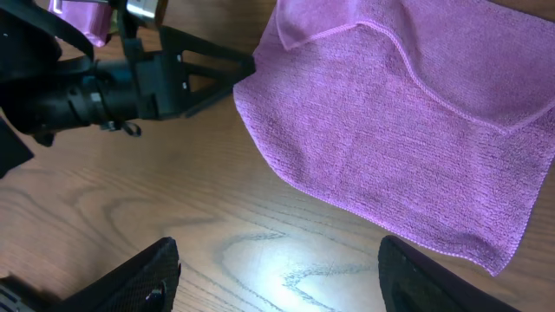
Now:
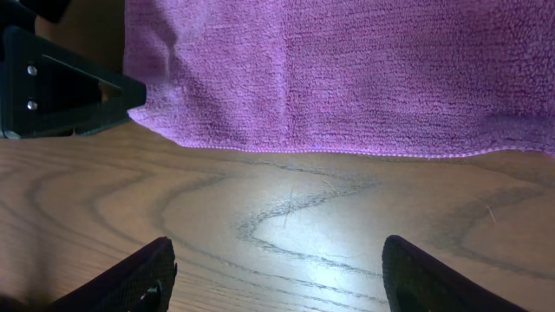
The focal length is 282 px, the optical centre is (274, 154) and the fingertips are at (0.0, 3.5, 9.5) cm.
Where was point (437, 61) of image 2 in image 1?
[446, 187]
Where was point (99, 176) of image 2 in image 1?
[175, 210]
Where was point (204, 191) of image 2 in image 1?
[263, 243]
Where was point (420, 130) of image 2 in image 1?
[420, 225]
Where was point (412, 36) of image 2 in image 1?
[436, 166]
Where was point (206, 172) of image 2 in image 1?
[270, 229]
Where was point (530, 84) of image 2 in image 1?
[494, 226]
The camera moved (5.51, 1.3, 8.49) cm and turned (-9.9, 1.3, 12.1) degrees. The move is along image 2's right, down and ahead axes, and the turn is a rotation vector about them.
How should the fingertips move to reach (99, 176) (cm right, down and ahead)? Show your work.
Same point in image 1: (175, 210)
Lens distortion: small
Without the rotation = (175, 210) rotated by (9.9, -1.3, -12.1) degrees = (179, 181)
Parallax in x = 179 − 99 = 80 px
Pixels from centre = 179 − 274 = -95 px
Depth = (focal length × move right − pixels from centre × move ahead) / parallax = (282 × 5.51 − (-95) × 8.49) / 80 = (1553.82 − (-806.55)) / 80 = 2360.37 / 80 = 29.5 cm
Right of the camera ≈ -18.6 cm
Down from the camera ≈ 2.3 cm
From the fingertips = (right, down, depth) − fingertips = (-18.6, 2.3, 29.5) − (0.0, 3.5, 9.5) = (-18.6, -1.2, 20.0) cm
If I closed now, would that point be between the fingertips? no
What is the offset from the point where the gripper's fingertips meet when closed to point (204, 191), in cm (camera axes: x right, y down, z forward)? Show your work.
Same point in image 1: (263, 243)
Lens distortion: small
Without the rotation = (263, 243) rotated by (9.9, -1.3, -12.1) degrees = (270, 193)
Parallax in x = 270 − 204 = 66 px
Pixels from centre = 270 − 274 = -4 px
Depth = (focal length × move right − pixels from centre × move ahead) / parallax = (282 × 5.51 − (-4) × 8.49) / 66 = (1553.82 − (-33.96)) / 66 = 1587.78 / 66 = 24.1 cm
Right of the camera = (x − centre x) × depth / focal length = (204 − 274) × 24.1 / 282 = -6.0 cm
Down from the camera = (y − centre y) × depth / focal length = (191 − 154) × 24.1 / 282 = 3.2 cm
From the fingertips = (right, down, depth) − fingertips = (-6.0, 3.2, 24.1) − (0.0, 3.5, 9.5) = (-6.0, -0.3, 14.6) cm
If I closed now, would that point be between the fingertips? no
